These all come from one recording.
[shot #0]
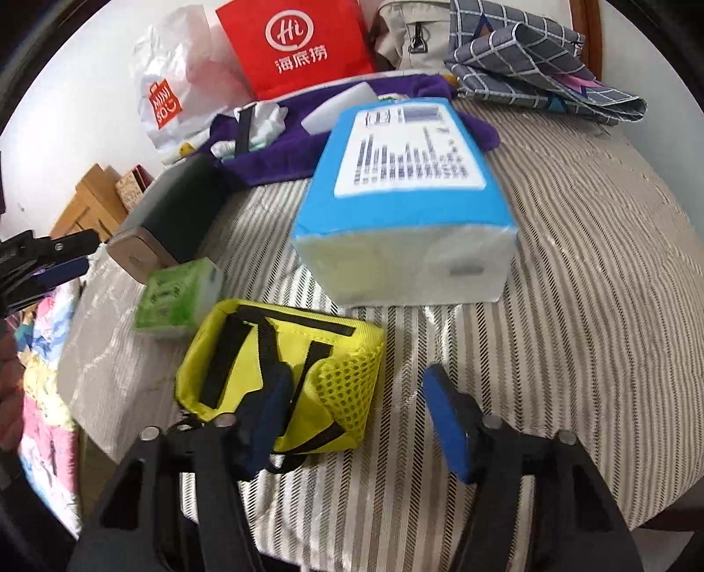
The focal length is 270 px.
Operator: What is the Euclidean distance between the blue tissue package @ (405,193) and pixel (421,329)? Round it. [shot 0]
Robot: 7 centimetres
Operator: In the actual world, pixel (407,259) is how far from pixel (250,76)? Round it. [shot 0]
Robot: 52 centimetres
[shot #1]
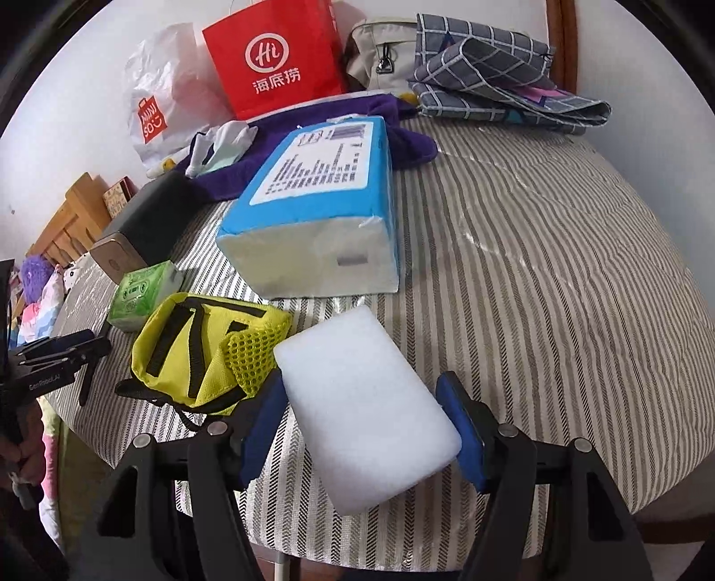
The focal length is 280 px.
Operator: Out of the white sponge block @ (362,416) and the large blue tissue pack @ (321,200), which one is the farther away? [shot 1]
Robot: the large blue tissue pack
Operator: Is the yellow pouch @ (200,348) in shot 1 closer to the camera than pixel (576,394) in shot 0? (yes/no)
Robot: no
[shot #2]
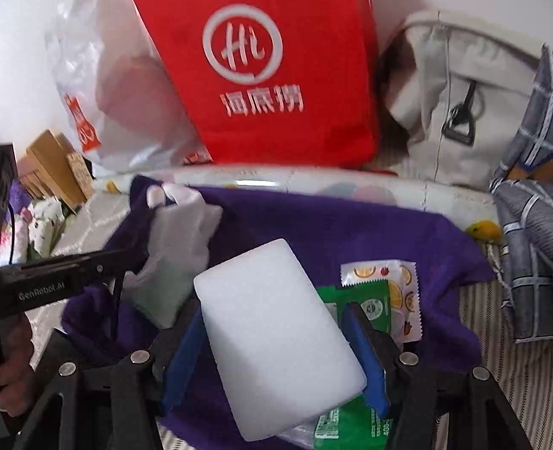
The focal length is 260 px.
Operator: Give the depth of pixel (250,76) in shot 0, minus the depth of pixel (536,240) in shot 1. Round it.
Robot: 19 centimetres
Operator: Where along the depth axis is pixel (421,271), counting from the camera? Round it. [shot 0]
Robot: 11 centimetres
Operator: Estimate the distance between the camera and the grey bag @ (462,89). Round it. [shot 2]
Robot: 17 centimetres
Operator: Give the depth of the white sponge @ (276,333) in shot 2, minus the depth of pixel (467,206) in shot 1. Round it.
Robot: -10 centimetres
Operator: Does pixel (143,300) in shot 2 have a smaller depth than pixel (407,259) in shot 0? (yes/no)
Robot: no
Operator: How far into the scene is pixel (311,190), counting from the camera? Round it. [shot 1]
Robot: 13 centimetres
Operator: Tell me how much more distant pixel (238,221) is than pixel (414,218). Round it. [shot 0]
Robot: 13 centimetres
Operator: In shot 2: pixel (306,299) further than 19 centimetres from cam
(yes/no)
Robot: no
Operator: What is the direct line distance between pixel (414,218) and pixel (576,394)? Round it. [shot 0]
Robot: 12 centimetres
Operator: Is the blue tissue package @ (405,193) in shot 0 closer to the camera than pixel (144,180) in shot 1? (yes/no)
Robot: yes
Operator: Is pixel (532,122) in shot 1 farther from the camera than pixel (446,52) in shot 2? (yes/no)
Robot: yes
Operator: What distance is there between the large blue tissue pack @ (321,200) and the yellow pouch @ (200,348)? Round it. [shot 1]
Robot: 10 centimetres
